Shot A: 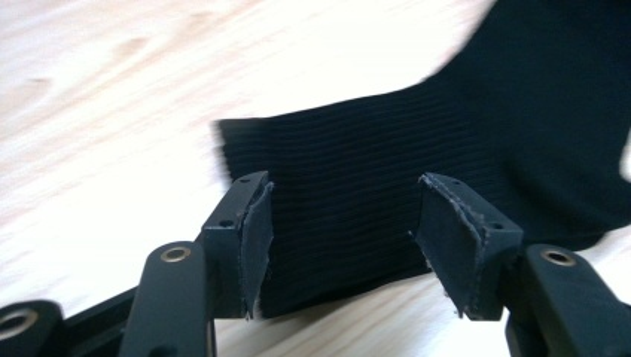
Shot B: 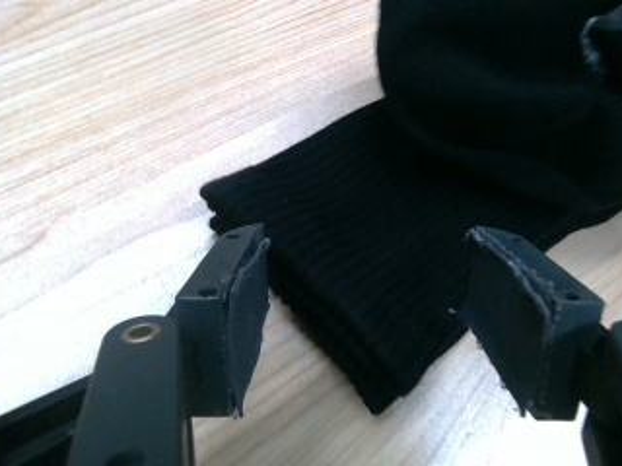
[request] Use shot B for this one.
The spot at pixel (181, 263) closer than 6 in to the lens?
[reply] yes
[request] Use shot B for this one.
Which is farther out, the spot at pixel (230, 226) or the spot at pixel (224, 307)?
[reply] spot at pixel (230, 226)
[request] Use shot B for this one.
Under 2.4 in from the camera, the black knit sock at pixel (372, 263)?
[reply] no
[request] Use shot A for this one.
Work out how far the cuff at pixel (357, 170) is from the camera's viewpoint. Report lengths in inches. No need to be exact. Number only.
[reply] 5
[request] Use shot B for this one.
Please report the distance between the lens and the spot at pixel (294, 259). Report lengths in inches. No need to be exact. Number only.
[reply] 4
